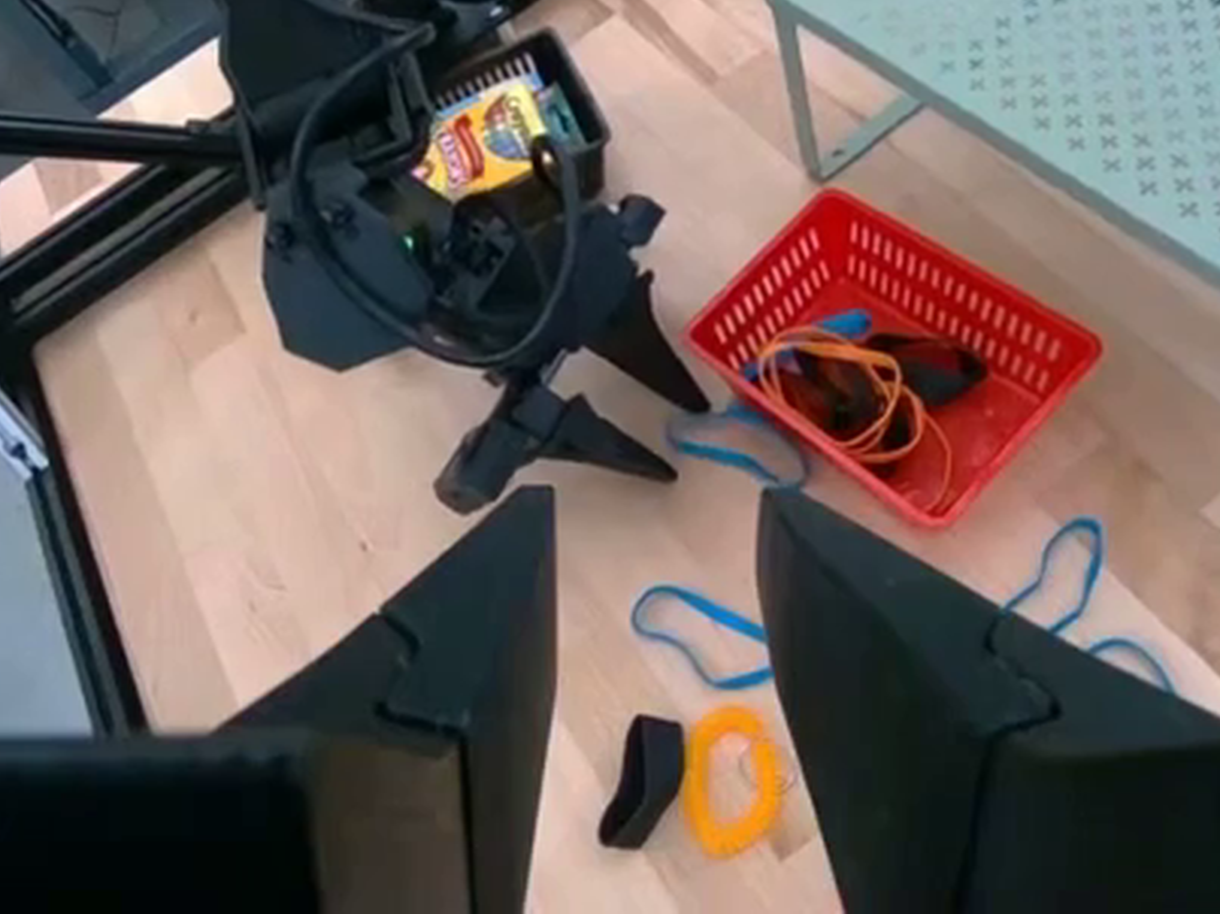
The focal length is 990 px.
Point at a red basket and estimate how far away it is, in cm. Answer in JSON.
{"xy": [846, 261], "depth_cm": 51.6}
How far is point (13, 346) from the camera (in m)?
0.674
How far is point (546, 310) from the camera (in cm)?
41.5
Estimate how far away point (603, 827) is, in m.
0.425
